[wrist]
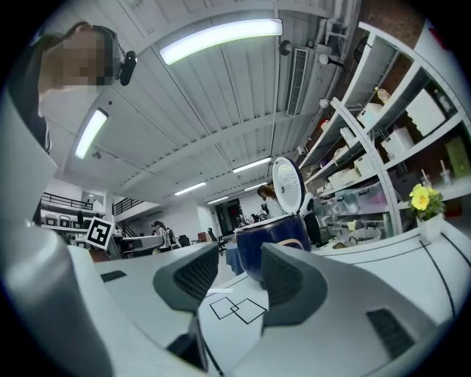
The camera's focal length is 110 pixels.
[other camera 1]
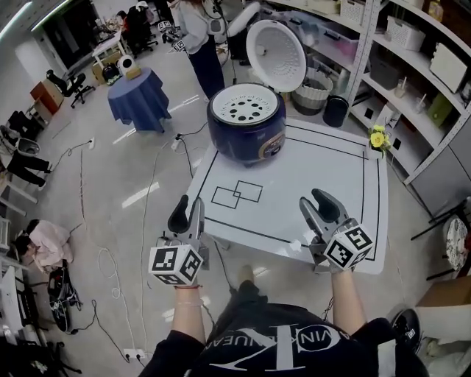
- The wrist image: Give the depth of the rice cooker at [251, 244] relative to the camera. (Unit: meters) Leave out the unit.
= 0.3
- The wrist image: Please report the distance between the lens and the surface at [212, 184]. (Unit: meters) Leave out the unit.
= 4.8
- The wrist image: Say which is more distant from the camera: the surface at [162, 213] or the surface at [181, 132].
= surface at [162, 213]
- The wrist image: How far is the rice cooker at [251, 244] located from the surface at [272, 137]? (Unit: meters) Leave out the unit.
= 2.9
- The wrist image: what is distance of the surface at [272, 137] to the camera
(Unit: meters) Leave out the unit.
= 2.6
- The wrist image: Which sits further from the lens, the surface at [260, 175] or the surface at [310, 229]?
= surface at [260, 175]
